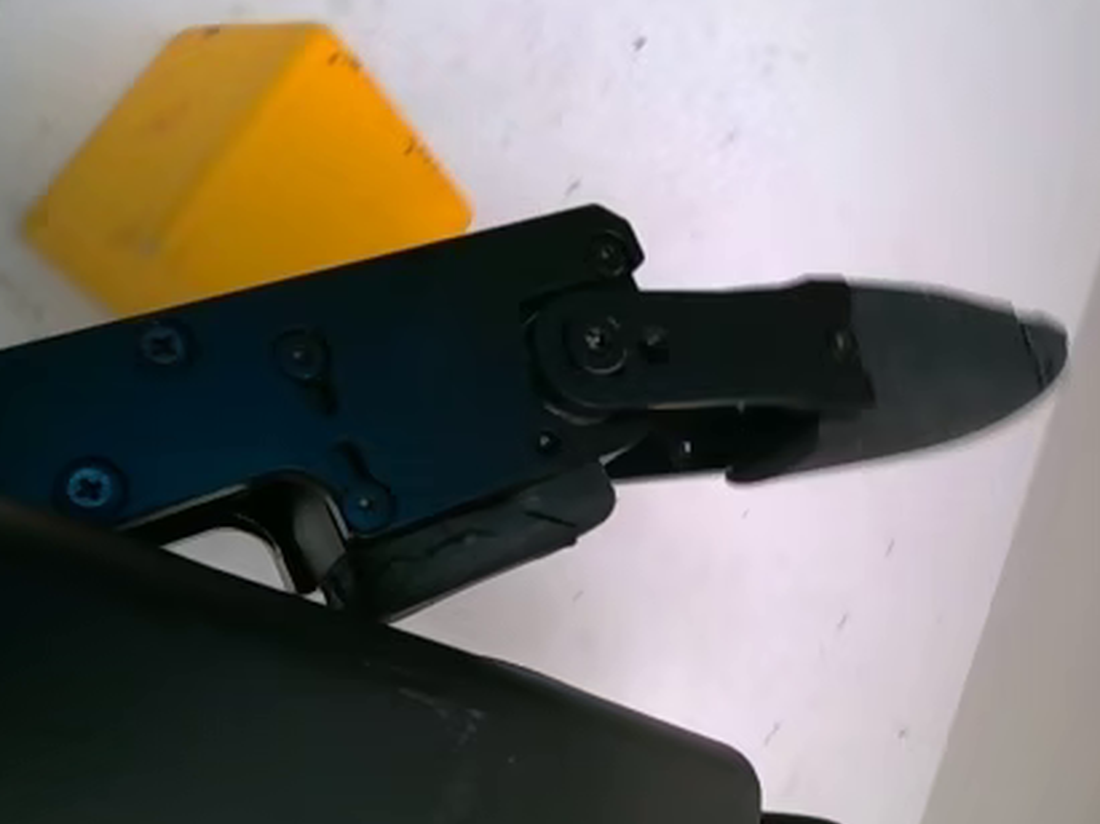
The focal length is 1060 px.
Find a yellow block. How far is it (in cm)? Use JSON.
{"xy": [242, 156], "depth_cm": 16.3}
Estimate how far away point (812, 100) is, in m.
0.381
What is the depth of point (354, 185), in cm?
17.9
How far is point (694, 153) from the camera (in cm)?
33.2
